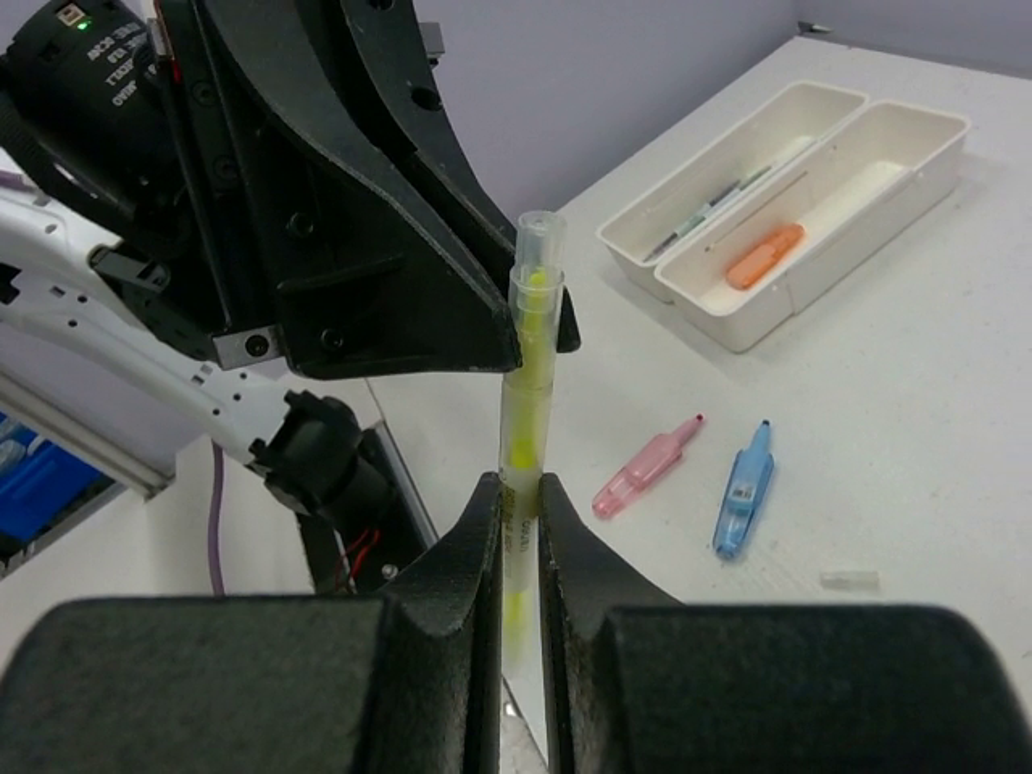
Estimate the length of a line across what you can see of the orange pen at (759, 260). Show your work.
Actual size ≈ 8.9 cm
Opposite edges: (730, 285), (802, 225)
Size in pixels = √((802 - 730)² + (285 - 225)²) = 94 px
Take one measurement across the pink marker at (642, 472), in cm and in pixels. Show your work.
Actual size ≈ 11.6 cm
Opposite edges: (599, 516), (700, 414)
Size in pixels = √((700 - 599)² + (516 - 414)²) = 144 px
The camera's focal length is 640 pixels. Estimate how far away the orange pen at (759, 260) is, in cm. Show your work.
Distance = focal length × actual size / size in pixels = 640 × 8.9 / 94 = 60.6 cm
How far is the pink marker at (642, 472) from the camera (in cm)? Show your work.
Distance = focal length × actual size / size in pixels = 640 × 11.6 / 144 = 51.6 cm
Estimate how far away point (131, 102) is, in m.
0.201
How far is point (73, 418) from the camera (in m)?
0.696
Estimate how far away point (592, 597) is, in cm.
7.8
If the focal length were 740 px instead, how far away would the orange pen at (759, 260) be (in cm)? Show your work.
Distance = focal length × actual size / size in pixels = 740 × 8.9 / 94 = 70.1 cm
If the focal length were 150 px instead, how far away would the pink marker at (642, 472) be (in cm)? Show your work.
Distance = focal length × actual size / size in pixels = 150 × 11.6 / 144 = 12.1 cm
